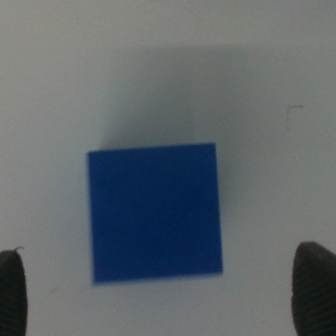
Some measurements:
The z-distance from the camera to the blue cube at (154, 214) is 17 centimetres.
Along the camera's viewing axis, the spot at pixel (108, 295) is 22 centimetres out.
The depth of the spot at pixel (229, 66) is 22 centimetres.
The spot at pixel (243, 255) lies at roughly 22 centimetres from the camera.
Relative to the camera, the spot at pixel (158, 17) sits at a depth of 22 centimetres.
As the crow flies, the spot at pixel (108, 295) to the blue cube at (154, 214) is 7 centimetres.
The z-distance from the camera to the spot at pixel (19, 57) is 21 centimetres.
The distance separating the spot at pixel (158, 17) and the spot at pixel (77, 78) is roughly 5 centimetres.
